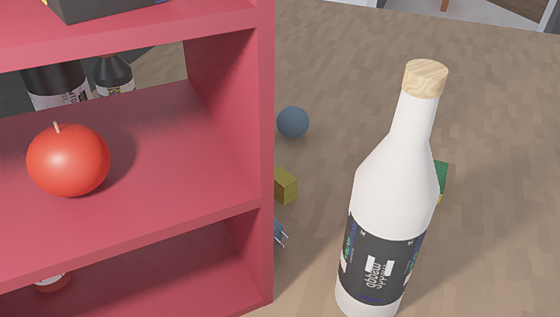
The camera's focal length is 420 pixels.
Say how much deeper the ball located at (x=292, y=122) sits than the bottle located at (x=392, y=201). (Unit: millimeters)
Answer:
341 mm
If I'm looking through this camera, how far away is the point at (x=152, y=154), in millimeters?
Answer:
416 mm
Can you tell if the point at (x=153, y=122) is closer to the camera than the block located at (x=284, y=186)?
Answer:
yes
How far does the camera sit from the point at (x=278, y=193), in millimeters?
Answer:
607 mm
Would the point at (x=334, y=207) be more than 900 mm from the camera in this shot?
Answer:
no
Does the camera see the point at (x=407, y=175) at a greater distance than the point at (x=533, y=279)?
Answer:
no
